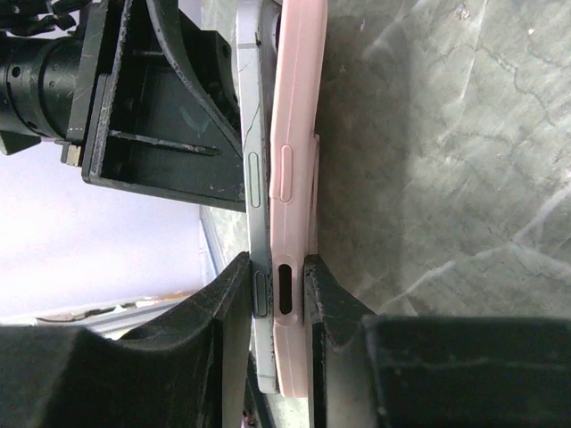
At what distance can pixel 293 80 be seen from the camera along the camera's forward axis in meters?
0.11

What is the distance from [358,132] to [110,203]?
20.45 inches

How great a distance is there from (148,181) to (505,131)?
0.15 m

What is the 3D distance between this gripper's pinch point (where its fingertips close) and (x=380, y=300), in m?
0.04

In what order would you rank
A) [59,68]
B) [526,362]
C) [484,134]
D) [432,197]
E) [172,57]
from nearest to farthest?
[526,362]
[484,134]
[432,197]
[172,57]
[59,68]

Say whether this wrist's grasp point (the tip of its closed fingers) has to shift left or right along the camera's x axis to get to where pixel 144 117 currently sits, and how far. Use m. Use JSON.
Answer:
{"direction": "left", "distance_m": 0.064}

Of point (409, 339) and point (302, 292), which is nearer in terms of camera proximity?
point (409, 339)

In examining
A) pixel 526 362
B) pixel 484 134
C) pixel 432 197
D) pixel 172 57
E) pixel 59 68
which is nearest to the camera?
pixel 526 362

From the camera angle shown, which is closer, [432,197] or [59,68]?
[432,197]

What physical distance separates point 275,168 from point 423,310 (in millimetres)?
69

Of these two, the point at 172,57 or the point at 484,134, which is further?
the point at 172,57

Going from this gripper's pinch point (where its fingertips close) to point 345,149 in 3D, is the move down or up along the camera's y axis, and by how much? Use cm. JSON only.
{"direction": "up", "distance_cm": 4.5}

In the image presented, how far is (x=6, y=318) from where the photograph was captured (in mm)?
711

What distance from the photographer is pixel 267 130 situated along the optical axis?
0.401ft

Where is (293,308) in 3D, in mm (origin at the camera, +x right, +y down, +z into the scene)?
(3, 33, 134)

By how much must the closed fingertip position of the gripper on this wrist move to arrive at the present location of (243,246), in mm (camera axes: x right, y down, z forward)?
(-41, 15, 245)

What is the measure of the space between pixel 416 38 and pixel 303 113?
4.0 centimetres

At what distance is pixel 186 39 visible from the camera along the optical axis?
0.21m

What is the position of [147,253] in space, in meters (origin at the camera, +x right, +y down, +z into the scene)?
(-0.242, 0.070, 0.687)

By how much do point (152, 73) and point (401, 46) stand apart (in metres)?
0.12

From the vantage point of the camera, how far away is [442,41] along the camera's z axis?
10.2 centimetres

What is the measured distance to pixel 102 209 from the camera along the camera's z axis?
0.58 m

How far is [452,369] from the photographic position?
31 millimetres

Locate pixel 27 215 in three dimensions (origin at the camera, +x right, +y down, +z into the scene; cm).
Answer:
(-36.3, 0.2, 55.0)

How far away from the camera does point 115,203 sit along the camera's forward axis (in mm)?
585

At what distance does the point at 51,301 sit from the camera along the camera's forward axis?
713 millimetres

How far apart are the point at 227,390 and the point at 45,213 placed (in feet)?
1.86
